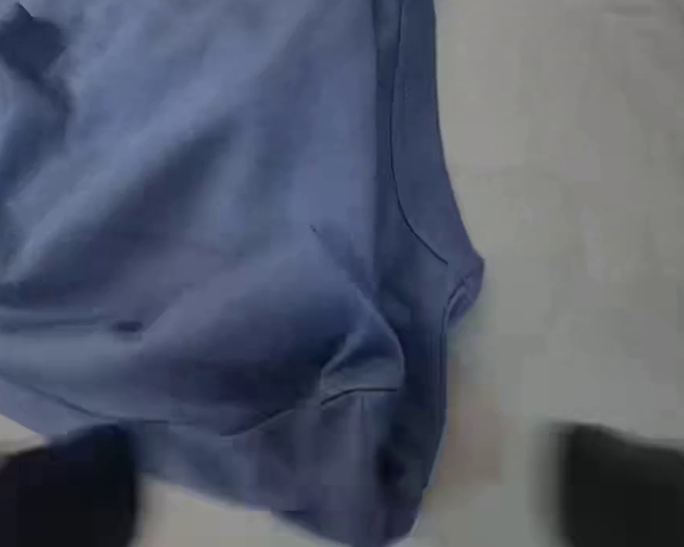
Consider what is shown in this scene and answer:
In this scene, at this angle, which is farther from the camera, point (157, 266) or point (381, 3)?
point (157, 266)

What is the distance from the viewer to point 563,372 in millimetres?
126

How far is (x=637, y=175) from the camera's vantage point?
0.13 metres

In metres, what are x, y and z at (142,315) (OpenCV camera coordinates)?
(-0.090, 0.020, 0.190)

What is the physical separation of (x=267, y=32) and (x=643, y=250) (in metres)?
0.15

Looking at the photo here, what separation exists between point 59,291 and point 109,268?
0.107 ft

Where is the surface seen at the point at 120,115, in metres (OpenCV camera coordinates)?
(-0.100, -0.069, 0.178)

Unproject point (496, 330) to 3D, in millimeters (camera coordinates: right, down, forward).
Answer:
(47, 18, 132)

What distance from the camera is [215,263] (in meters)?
0.18

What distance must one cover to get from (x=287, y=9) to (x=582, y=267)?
134 mm

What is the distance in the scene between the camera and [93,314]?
0.19 metres

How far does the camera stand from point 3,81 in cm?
18.2

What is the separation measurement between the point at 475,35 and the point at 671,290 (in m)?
0.11

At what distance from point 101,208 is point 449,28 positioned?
0.520ft

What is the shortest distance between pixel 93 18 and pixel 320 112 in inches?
5.11

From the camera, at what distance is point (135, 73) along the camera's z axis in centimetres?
16.0

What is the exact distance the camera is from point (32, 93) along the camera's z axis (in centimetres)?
18.1

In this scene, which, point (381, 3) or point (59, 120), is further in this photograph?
point (59, 120)

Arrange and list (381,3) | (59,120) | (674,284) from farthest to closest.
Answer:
(59,120) > (381,3) > (674,284)

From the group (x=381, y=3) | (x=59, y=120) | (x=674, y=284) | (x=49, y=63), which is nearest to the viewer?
(x=674, y=284)

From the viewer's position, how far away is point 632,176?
126 millimetres

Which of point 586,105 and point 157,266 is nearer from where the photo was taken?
point 586,105

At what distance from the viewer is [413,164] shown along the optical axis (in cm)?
13.8
